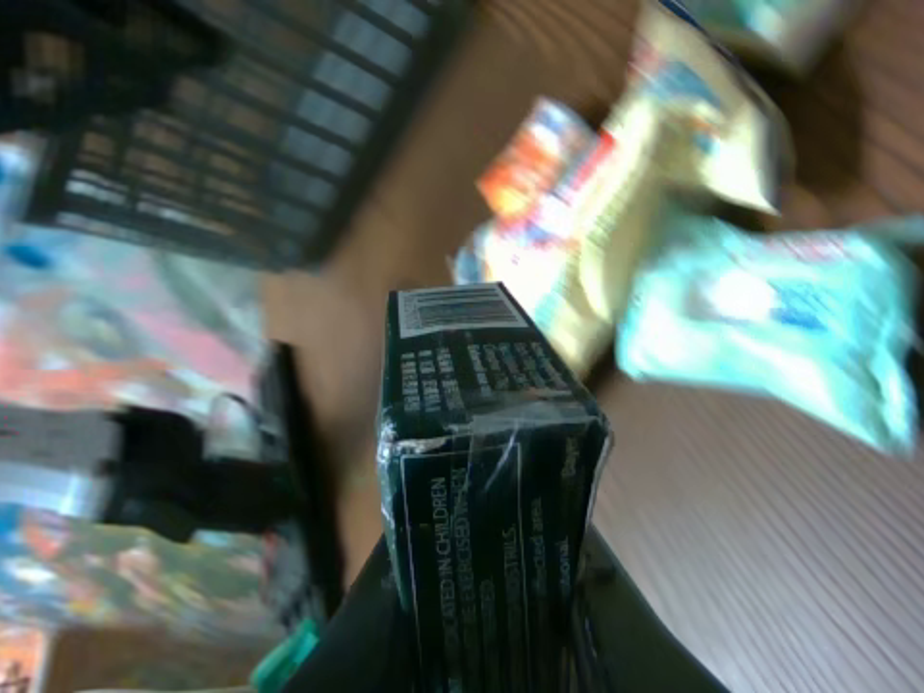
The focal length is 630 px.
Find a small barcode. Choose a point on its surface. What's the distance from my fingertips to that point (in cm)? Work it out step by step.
Where the fingertips would meet: pixel (466, 573), depth ≈ 9.5 cm
Small barcode: pixel (470, 307), depth ≈ 10.3 cm
Ahead = object depth - fingertip depth = 10.3 - 9.5 = 0.8 cm
Right of the fingertips ≈ 0.1 cm
Down from the fingertips ≈ -4.1 cm
Total distance = √(ahead² + right² + down²) = √(0.8² + 0.1² + (-4.1)²) = 4.2 cm
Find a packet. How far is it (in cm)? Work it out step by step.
Position in the image: (770, 316)
Opposite edges: (632, 301), (913, 335)
Apparent span = √((913 - 632)² + (335 - 301)²) = 283 px
Actual span ≈ 10.6 cm
Depth = focal length · actual span / apparent span = 630 · 10.6 / 283 = 23.6 cm
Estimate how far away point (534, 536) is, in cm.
6.5
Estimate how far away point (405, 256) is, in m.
0.536
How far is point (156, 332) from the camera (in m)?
1.051
